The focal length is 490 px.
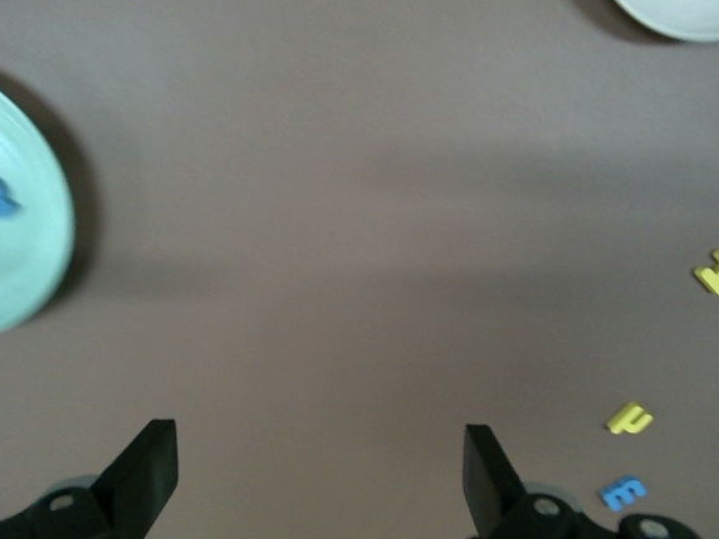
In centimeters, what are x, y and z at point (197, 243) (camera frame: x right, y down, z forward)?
(-12.4, -2.0, 37.0)

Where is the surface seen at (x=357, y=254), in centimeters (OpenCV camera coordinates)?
(-0.2, -1.2, 38.5)

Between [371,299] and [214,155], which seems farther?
[371,299]

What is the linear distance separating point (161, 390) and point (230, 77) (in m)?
0.257

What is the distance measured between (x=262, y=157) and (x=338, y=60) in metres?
0.088

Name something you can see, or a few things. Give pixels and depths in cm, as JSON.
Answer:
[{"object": "green plate", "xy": [3, 270], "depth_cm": 35.4}]

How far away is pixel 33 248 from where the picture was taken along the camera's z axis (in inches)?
13.76

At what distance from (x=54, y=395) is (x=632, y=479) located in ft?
1.753

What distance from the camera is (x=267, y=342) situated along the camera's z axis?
0.400 meters

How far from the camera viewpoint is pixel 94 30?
320 millimetres

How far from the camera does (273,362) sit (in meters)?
0.407

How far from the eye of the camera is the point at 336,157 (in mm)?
360

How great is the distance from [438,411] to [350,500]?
0.121m

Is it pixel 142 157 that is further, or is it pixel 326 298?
pixel 326 298

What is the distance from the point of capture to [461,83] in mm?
352

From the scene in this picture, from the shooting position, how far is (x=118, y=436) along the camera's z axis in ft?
1.360

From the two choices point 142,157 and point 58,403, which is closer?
point 142,157

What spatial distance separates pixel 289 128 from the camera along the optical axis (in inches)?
13.84
